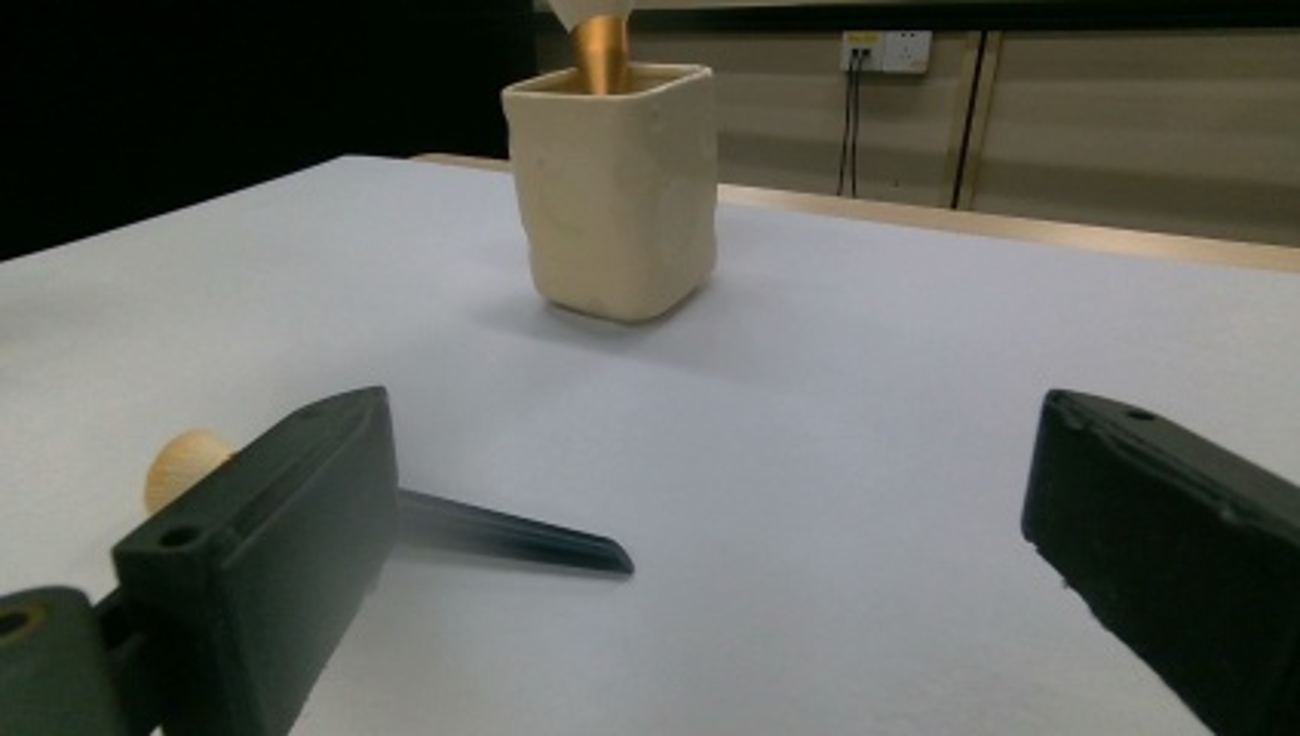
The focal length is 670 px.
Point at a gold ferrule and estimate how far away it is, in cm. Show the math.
Location: (599, 35)
Endpoints: (577, 55), (627, 55)
Span in pixels = 627 - 577 = 50 px
Physical span: about 2.4 cm
Distance = focal length * physical span / span in pixels = 670 * 2.4 / 50 = 32.2 cm
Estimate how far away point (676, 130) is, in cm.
29.1
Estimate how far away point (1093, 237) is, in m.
0.434
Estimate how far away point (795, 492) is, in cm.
22.3
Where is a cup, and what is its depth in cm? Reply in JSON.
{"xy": [614, 151], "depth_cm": 27.9}
